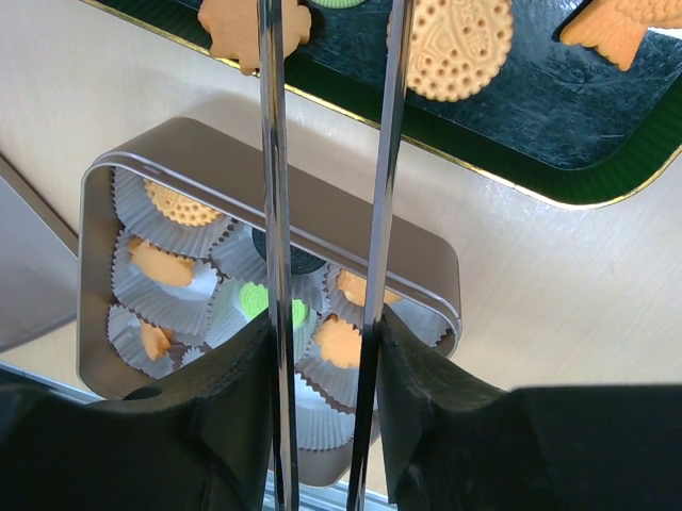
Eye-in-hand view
Q: distance from camera to the point at (466, 19), in mm? Just the number.
A: 157
Q: What's the depth of the point at (86, 31) in this frame, in mm? Just the number.
A: 201
Q: Find the depth of the point at (438, 382). Answer in mm. Just the number.
A: 79
Q: dist the point at (211, 303) to the point at (438, 382), in mm? Just the number.
A: 191
Q: Which is at less depth: the point at (229, 360) or the point at (217, 410)?
A: point at (217, 410)
Q: Measure the straight-line distance from the point at (466, 19) to the point at (229, 360). Answer in mm. Just the number.
A: 148
